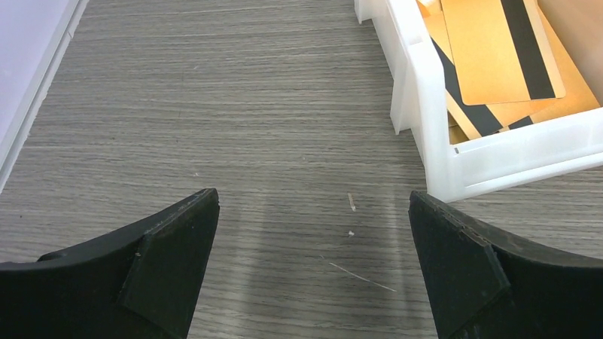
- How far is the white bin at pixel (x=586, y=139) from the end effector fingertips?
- around 124 millimetres
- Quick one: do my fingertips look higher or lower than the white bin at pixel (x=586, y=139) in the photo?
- lower
